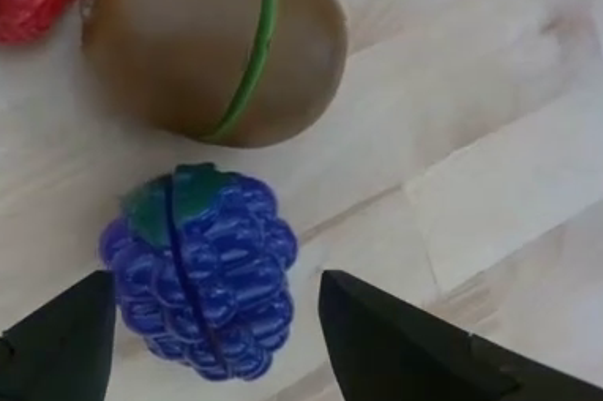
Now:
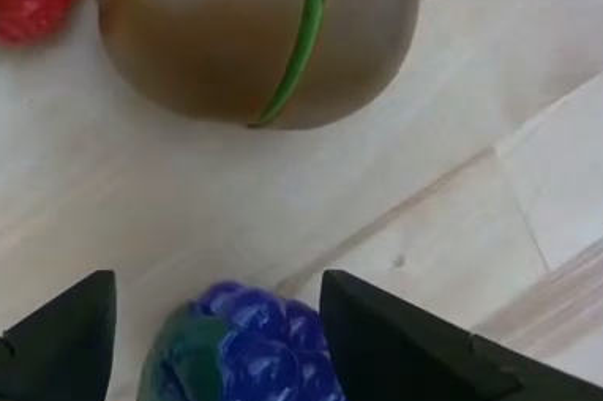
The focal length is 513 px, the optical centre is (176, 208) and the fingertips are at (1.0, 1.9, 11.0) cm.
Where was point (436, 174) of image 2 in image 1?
[353, 201]
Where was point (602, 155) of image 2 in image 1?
[489, 201]
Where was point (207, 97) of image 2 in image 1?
[168, 110]
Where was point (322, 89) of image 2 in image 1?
[264, 116]
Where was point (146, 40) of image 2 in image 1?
[121, 56]
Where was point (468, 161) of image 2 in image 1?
[380, 194]
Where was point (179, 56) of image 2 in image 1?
[148, 73]
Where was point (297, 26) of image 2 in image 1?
[246, 61]
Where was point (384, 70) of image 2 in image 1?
[314, 107]
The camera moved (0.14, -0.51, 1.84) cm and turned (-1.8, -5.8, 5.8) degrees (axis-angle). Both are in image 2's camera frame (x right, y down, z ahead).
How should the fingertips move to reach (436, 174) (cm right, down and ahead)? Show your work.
Same point in image 1: (353, 201)
Lens distortion: small
Corrected for the turn = (353, 201) rotated by (1.8, 5.8, -5.8) degrees = (411, 163)
Disparity in x = 411 − 436 = -25 px
Pixels from centre = 411 − 176 = 235 px
Depth = (focal length × move right − pixels from centre × move ahead) / disparity = (513 × 0.14 − 235 × 1.84) / (-25) = (71.82 − 432.4) / (-25) = -360.58 / (-25) = 14.4 cm
Right of the camera = (x − centre x) × depth / focal length = (436 − 176) × 14.4 / 513 = 7.3 cm
Down from the camera = (y − centre y) × depth / focal length = (174 − 208) × 14.4 / 513 = -1.0 cm
Offset = (right, down, depth) − fingertips = (7.3, -1.0, 14.4) − (1.0, 1.9, 11.0) = (6.3, -2.9, 3.4) cm
Would the fingertips close on that exact spot? no
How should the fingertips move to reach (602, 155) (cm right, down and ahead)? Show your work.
Same point in image 1: (489, 201)
Lens distortion: small
Corrected for the turn = (489, 201) rotated by (1.8, 5.8, -5.8) degrees = (562, 147)
Disparity in x = 562 − 602 = -40 px
Pixels from centre = 562 − 176 = 386 px
Depth = (focal length × move right − pixels from centre × move ahead) / disparity = (513 × 0.14 − 386 × 1.84) / (-40) = (71.82 − 710.24) / (-40) = -638.42 / (-40) = 16.0 cm
Right of the camera ≈ 13.5 cm
Down from the camera ≈ -1.7 cm
Offset = (right, down, depth) − fingertips = (13.5, -1.7, 16.0) − (1.0, 1.9, 11.0) = (12.5, -3.6, 5.0) cm
Would the fingertips close on that exact spot? no
